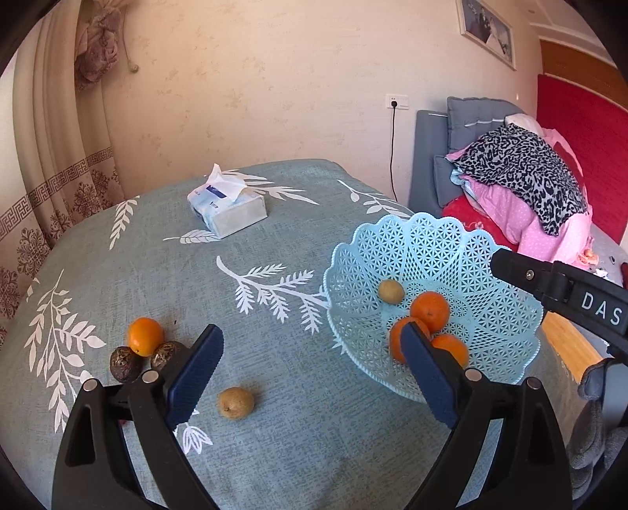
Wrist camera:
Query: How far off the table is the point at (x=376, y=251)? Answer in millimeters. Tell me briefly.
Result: The point at (x=376, y=251) is 31 mm above the table.
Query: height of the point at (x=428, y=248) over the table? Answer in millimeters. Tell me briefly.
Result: Measured up from the table, the point at (x=428, y=248) is at 30 mm.
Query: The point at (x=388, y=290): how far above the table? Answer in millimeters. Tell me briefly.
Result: Relative to the table, the height of the point at (x=388, y=290) is 22 mm.
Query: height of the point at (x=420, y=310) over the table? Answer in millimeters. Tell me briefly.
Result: The point at (x=420, y=310) is 33 mm above the table.
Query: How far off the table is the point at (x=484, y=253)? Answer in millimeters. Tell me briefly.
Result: Measured up from the table, the point at (x=484, y=253) is at 49 mm.
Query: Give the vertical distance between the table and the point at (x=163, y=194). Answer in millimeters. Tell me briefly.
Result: Relative to the table, the height of the point at (x=163, y=194) is 23 mm.
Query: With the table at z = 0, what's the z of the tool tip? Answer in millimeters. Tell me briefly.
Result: To bring its tips level with the table, the hand must descend 85 mm.
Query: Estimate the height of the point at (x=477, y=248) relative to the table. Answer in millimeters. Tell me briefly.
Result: The point at (x=477, y=248) is 49 mm above the table.
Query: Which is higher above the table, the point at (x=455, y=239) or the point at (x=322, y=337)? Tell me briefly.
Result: The one that's higher is the point at (x=455, y=239).
